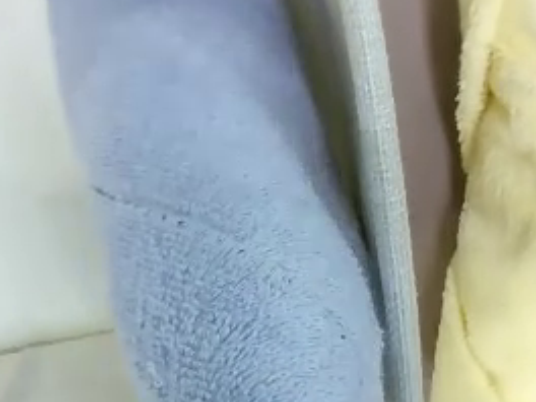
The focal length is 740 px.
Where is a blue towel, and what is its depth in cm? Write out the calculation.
Pixel: (238, 260)
Edge pixels: (119, 324), (362, 251)
Size in the image = √((362 - 119)² + (324 - 251)²) = 254 px
Actual size ≈ 5.1 cm
Distance from the camera = focal length · actual size / size in the image = 740 · 5.1 / 254 = 14.9 cm
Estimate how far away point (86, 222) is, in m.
0.304
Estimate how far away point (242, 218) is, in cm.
13.9
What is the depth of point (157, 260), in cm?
14.2
